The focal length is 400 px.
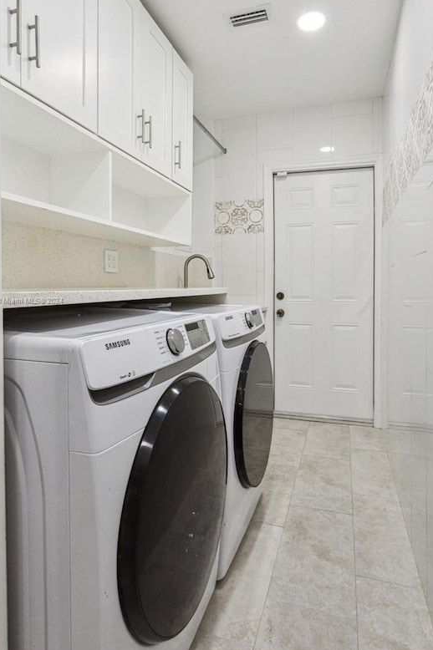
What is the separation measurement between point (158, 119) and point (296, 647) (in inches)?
85.9

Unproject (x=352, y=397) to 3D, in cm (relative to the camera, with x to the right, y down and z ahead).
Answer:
(104, 55, 305)

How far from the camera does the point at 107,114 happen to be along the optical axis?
1.56 metres

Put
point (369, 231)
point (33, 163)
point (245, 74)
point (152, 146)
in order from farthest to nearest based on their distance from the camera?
point (369, 231) > point (245, 74) > point (152, 146) > point (33, 163)

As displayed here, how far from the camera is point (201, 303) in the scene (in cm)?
237

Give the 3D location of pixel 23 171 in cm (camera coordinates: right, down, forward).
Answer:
(-75, -60, 152)

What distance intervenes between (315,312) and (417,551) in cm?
184

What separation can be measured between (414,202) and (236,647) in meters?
1.61

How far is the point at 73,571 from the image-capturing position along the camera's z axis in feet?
2.33

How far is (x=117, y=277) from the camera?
7.12 ft

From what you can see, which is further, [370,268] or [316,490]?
[370,268]

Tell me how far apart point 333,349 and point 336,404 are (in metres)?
0.43

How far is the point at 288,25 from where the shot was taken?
197 centimetres

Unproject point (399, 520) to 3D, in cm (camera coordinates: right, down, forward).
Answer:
(81, 86, 179)

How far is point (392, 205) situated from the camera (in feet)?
7.26

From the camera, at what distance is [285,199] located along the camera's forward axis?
3069mm

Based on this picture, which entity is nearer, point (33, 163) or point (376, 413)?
point (33, 163)

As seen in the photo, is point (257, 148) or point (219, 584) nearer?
point (219, 584)

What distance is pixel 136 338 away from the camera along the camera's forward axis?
2.67ft

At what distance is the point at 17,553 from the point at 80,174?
137 centimetres

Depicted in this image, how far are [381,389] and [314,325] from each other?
0.67 metres

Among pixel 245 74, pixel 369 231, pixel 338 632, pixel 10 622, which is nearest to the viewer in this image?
pixel 10 622

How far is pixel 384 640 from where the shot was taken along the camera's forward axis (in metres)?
1.22
